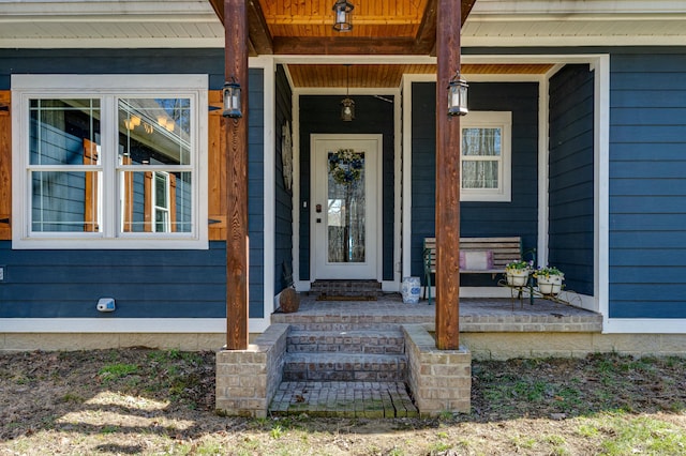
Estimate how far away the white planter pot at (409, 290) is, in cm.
498.4
